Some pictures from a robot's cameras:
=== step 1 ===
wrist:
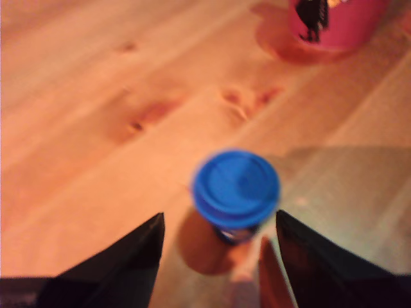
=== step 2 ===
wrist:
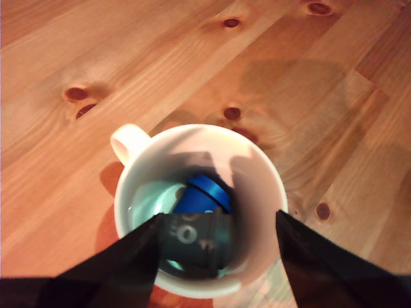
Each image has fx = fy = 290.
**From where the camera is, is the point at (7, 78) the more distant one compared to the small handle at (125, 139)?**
Yes

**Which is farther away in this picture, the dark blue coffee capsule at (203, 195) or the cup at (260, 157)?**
dark blue coffee capsule

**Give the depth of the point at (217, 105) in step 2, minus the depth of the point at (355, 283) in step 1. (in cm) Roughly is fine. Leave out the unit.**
19

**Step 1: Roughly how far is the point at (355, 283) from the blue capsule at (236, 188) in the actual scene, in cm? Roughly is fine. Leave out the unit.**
6

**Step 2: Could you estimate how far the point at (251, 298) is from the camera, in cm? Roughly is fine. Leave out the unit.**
20

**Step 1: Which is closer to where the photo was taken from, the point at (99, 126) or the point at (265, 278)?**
point at (265, 278)

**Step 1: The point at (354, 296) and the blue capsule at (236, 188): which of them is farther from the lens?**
blue capsule at (236, 188)

